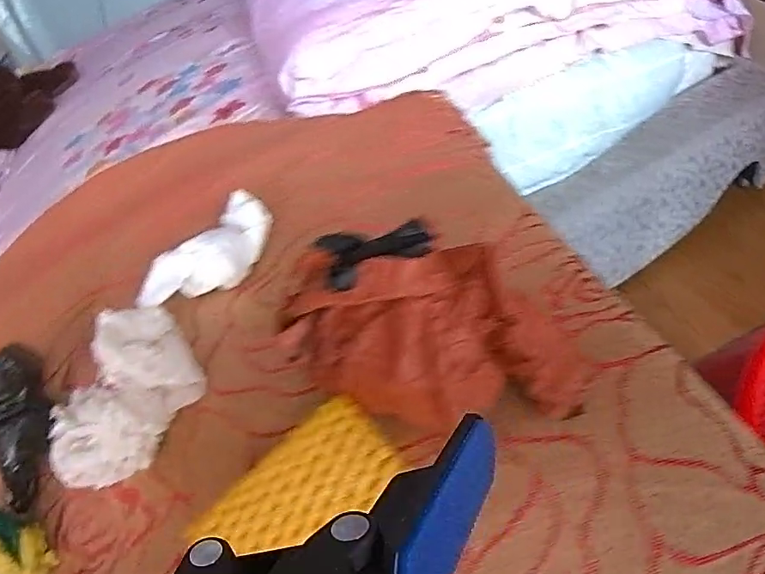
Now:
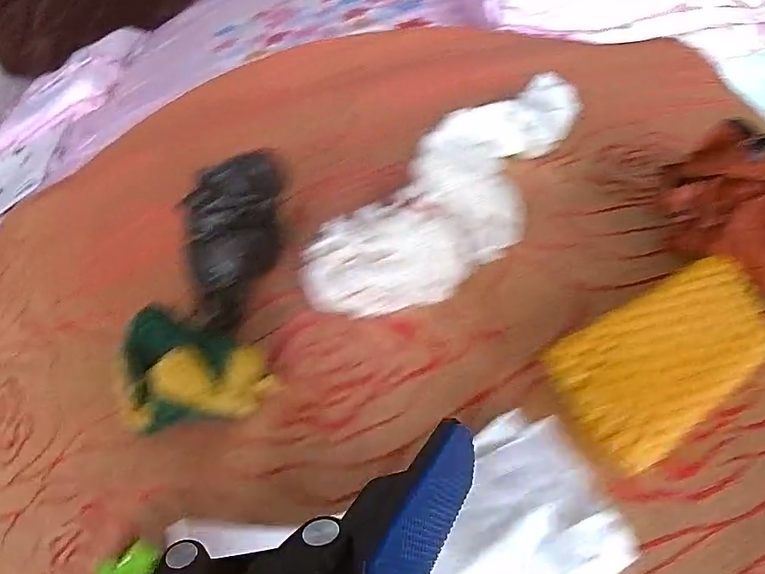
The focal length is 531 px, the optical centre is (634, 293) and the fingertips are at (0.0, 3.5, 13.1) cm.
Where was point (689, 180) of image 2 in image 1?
[295, 320]
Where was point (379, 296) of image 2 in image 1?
[100, 472]
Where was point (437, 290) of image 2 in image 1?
[141, 458]
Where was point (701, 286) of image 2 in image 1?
[323, 437]
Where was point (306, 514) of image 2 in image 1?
out of view
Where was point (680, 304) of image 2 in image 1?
[295, 465]
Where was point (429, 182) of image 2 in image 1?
[104, 363]
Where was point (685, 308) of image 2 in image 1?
[300, 469]
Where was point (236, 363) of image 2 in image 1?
[23, 545]
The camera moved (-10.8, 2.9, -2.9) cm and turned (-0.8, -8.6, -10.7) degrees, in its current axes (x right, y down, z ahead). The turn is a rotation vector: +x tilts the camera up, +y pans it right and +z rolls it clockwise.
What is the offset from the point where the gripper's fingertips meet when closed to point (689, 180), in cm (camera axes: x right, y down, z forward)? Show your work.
Same point in image 1: (295, 320)
Lens distortion: too large to triangulate
Depth ≈ 19.3 cm
Right of the camera = (x - centre x) * depth / focal length = (689 - 634) * 19.3 / 531 = 2.0 cm
Down from the camera = (y - centre y) * depth / focal length = (180 - 293) * 19.3 / 531 = -4.1 cm
From the fingertips = (right, down, depth) - fingertips = (2.0, -4.1, 19.3) - (0.0, 3.5, 13.1) = (2.0, -7.6, 6.2) cm
Between the fingers? no
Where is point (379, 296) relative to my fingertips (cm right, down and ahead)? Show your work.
Same point in image 1: (100, 472)
Lens distortion: too large to triangulate
Depth ≈ 17.4 cm
Right of the camera ≈ -9.1 cm
Down from the camera ≈ 0.1 cm
From the fingertips = (right, down, depth) - fingertips = (-9.1, 0.1, 17.4) - (0.0, 3.5, 13.1) = (-9.1, -3.4, 4.3) cm
Between the fingers? no
